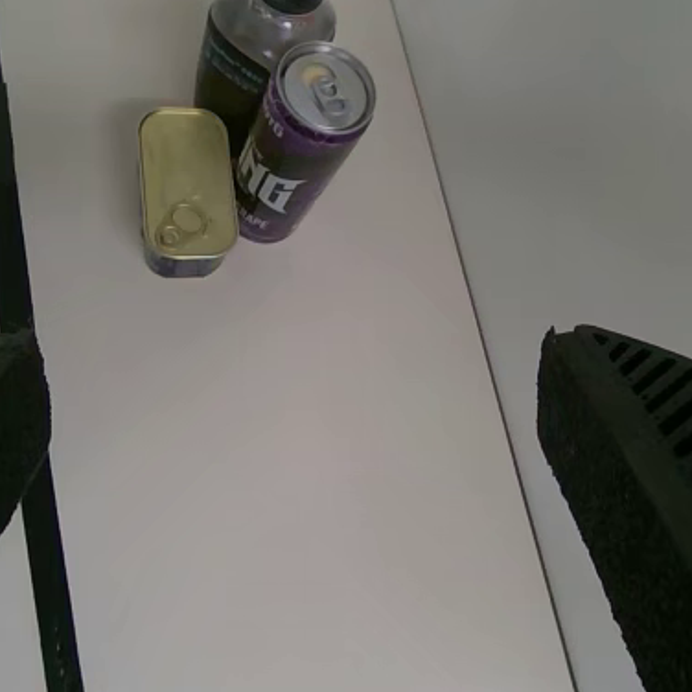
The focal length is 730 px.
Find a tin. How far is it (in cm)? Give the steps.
Pixel: (188, 184)
Edges: (182, 108), (192, 277)
Apparent size = sqrt((192 - 182)**2 + (277 - 108)**2) = 169 px
Real size ~ 10.6 cm
Depth = focal length * real size / apparent size = 730 * 10.6 / 169 = 45.8 cm
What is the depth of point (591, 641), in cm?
46.6
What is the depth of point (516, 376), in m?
0.51
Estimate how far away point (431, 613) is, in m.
0.46
